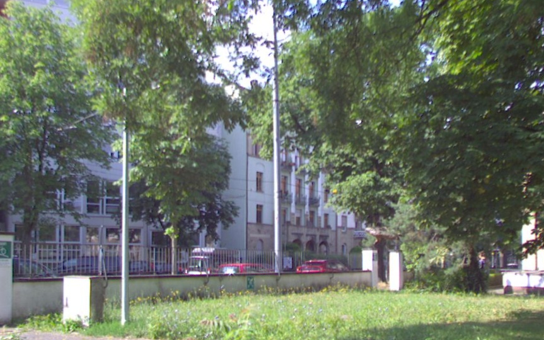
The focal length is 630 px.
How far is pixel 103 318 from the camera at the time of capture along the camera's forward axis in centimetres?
1081

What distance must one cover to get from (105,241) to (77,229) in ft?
10.8

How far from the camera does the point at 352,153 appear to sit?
1268 inches

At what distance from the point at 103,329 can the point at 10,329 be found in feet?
7.11

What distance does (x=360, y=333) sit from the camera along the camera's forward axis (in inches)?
392

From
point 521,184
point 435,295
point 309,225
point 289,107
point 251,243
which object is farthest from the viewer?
point 309,225

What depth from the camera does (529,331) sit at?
10.4 metres

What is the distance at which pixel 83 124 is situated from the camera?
3437 cm

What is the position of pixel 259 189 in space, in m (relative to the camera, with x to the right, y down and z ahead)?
(-1.36, 2.08, 66.02)

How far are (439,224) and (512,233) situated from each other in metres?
10.4

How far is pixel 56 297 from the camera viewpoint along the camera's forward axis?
12373mm

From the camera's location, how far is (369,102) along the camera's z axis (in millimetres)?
9879

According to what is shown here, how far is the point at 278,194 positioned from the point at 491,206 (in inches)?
2218

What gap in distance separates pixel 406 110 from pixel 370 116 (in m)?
1.91

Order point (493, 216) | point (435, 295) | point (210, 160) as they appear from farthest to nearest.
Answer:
point (210, 160), point (435, 295), point (493, 216)

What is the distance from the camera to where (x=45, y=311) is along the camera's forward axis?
12119 millimetres

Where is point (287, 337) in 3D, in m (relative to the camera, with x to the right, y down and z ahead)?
(0.21, 2.31, 8.76)

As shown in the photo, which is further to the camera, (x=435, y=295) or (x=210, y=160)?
(x=210, y=160)

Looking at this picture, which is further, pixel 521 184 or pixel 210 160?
pixel 210 160

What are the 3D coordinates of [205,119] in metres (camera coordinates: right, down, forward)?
(-0.97, -0.71, 9.25)

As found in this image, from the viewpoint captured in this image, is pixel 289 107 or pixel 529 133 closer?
pixel 289 107

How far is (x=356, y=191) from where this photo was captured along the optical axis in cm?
3084

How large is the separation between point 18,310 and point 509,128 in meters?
9.34
